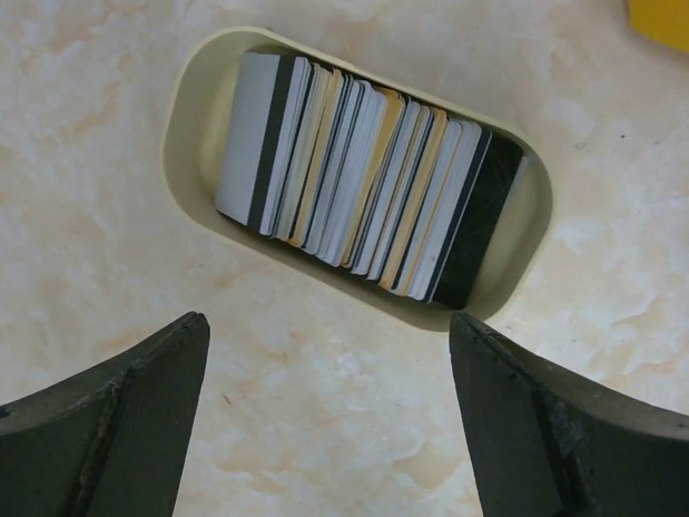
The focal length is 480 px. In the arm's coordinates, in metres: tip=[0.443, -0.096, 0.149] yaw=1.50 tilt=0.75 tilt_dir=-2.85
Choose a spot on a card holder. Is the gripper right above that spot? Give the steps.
Card holder: pixel (199, 114)
Where the gripper would land: (386, 273)
Error right in the picture ~ -0.102 m
Error up in the picture ~ 0.079 m
Picture right, in the arm's axes = (cos(yaw), sin(yaw)) = (cos(1.50), sin(1.50)) = (0.071, 0.997)
Picture up, in the arm's axes = (-sin(yaw), cos(yaw)) = (-0.997, 0.071)
Move = error right * picture right + error up * picture up = -0.102 * (0.071, 0.997) + 0.079 * (-0.997, 0.071) = (-0.086, -0.096) m
Goal = tip + move = (0.443, -0.096) + (-0.086, -0.096) = (0.357, -0.192) m
Distance to move = sqrt((-0.086)**2 + (-0.096)**2) = 0.129 m
Lined up (within 0.02 m)? 0.129 >= 0.02, so no
